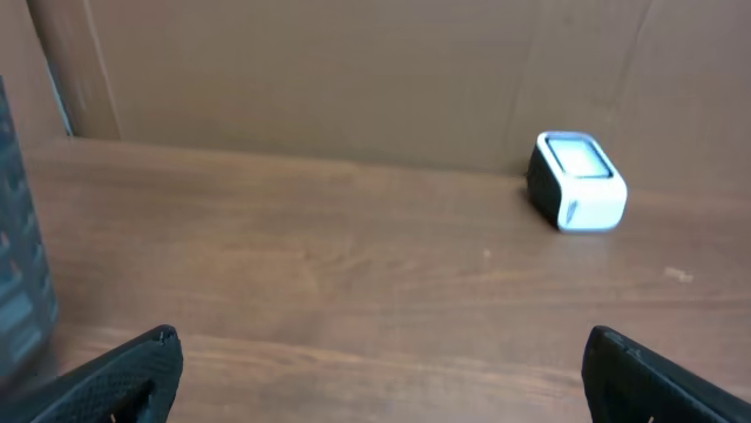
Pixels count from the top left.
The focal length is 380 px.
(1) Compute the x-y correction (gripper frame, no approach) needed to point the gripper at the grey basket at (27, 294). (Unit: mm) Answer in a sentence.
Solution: Shift 208 mm to the left and 70 mm down.
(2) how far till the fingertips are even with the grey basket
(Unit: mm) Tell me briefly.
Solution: Close to 109 mm.
